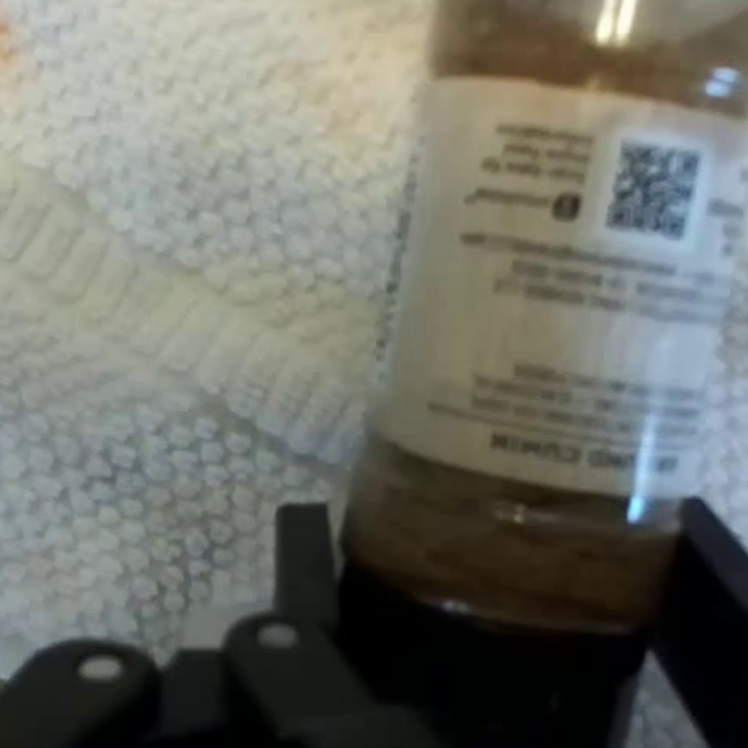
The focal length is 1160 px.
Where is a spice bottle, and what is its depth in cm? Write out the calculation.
Location: (609, 35)
Edges: (406, 252), (726, 309)
Size in pixels = √((726 - 406)² + (309 - 252)²) = 325 px
Real size ≈ 3.9 cm
Distance = focal length · real size / size in pixels = 1160 · 3.9 / 325 = 13.9 cm
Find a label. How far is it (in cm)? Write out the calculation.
Location: (581, 185)
Edges: (534, 482), (596, 93)
Size in pixels = √((596 - 534)² + (482 - 93)²) = 394 px
Real size ≈ 4.5 cm
Distance = focal length · real size / size in pixels = 1160 · 4.5 / 394 = 13.2 cm
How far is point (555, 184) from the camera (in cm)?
13.2
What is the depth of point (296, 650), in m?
0.122
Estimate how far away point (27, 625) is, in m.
0.201
